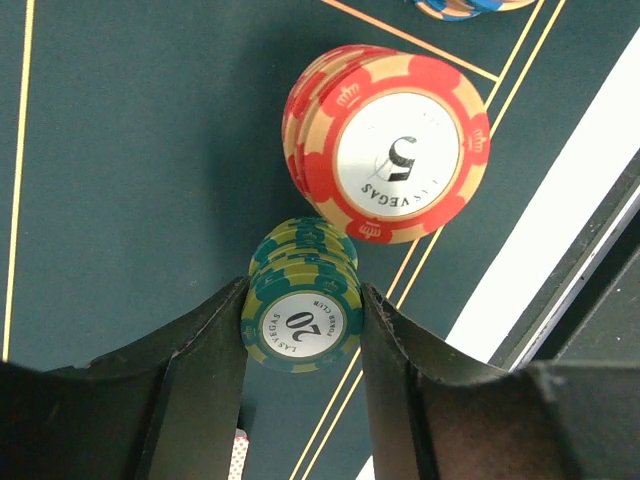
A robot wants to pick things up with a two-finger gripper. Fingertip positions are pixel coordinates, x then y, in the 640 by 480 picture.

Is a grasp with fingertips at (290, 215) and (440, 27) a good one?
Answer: Yes

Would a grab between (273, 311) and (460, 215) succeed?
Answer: No

